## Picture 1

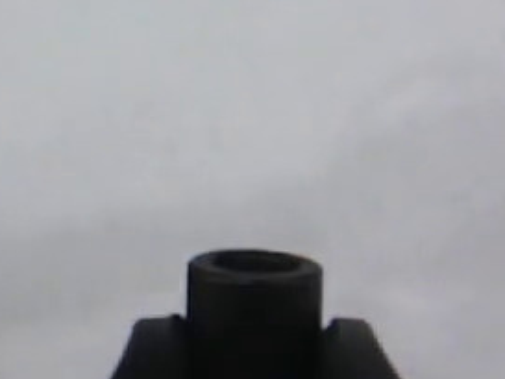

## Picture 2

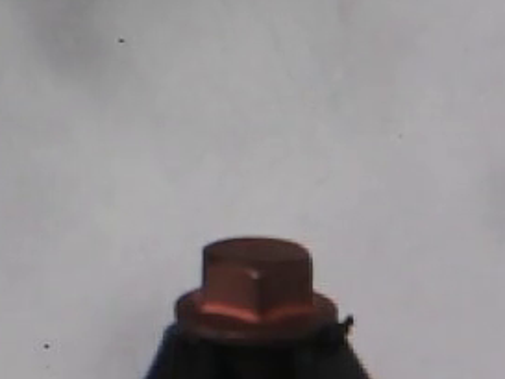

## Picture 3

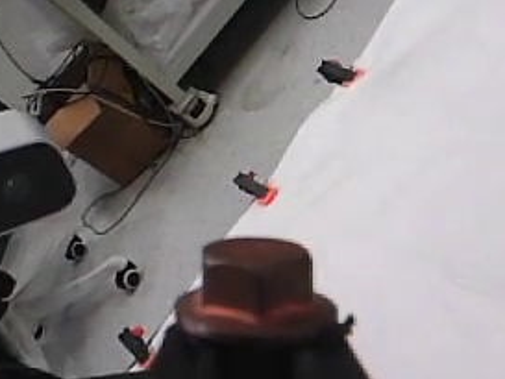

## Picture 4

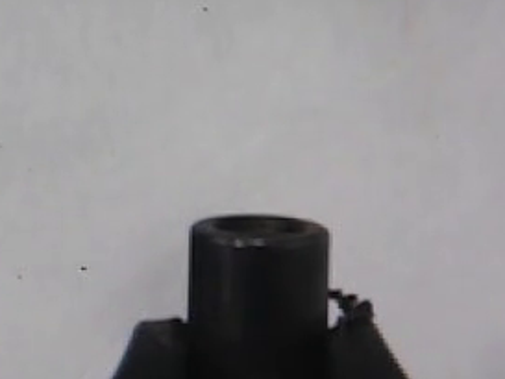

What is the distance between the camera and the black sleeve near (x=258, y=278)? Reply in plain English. Estimated at 4.2 inches.
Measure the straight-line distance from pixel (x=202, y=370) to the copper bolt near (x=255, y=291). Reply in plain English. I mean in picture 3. Somewhere around 0.4 inches.
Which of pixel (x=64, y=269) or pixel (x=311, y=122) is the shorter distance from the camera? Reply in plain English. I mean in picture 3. Pixel (x=311, y=122) is nearer.
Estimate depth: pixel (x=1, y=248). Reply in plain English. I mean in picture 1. It's 18.3 inches away.
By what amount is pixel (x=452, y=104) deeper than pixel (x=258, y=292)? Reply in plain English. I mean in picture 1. That's about 11.9 inches.
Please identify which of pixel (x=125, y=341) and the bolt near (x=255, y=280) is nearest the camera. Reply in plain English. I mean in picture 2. I'd say the bolt near (x=255, y=280).
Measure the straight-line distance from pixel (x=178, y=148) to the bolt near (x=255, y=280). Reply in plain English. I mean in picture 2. Approximately 8.3 inches.
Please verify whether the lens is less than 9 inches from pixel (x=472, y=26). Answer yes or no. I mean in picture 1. No.
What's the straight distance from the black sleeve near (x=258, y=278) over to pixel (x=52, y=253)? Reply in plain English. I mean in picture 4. It comes to 9.8 inches.
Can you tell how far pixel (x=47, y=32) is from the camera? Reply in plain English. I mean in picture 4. It's roughly 13.6 inches from the lens.
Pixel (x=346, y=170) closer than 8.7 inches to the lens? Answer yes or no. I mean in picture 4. No.
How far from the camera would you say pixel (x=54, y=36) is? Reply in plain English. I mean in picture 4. Close to 13.6 inches.
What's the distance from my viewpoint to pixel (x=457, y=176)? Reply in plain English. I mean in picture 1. Estimated at 15.4 inches.
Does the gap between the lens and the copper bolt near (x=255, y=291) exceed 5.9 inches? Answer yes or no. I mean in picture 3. No.
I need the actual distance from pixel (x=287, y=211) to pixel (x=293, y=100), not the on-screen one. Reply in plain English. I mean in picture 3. About 55.5 inches, straight-line.
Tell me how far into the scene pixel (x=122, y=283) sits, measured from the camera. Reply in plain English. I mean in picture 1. Roughly 16.9 inches.
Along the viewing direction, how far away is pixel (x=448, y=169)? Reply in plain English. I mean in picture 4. That's 13.3 inches.
